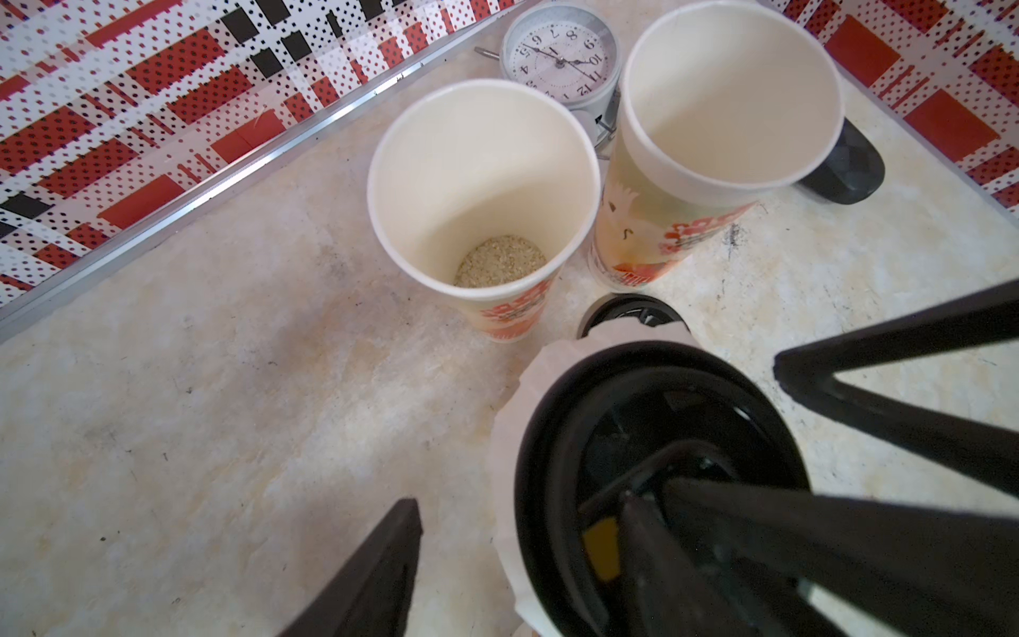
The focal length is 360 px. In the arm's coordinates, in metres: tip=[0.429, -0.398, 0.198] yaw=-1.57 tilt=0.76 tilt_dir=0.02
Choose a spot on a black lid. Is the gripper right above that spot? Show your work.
Black lid: pixel (551, 441)
Spot straight below the gripper: (516, 511)
Gap right in the image ≈ 0.010 m
Gap up in the image ≈ 0.018 m
Image right, in the arm's axes = (cos(yaw), sin(yaw)) = (cos(-1.57), sin(-1.57)) = (0.001, -1.000)
Image up, in the arm's axes = (-sin(yaw), cos(yaw)) = (1.000, 0.001)
Move = gap right * image right + gap up * image up = 0.010 * (0.001, -1.000) + 0.018 * (1.000, 0.001) = (0.018, -0.010) m
Target = tip + move = (0.429, -0.398) + (0.018, -0.010) = (0.447, -0.408) m
Length of the move = sqrt(0.018^2 + (-0.010)^2) = 0.021 m
Lined up (within 0.02 m)? 0.021 >= 0.02, so no
